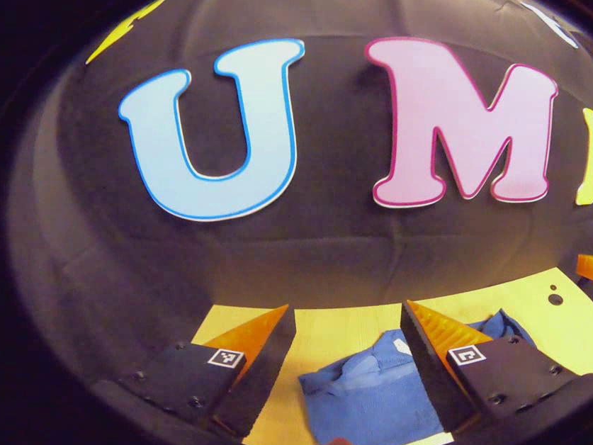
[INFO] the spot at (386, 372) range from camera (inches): 12.3
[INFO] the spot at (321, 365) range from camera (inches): 15.4
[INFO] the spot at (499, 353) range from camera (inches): 1.7
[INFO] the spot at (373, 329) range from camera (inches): 17.2
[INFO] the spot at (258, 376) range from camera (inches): 3.0
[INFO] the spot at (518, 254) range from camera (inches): 13.5
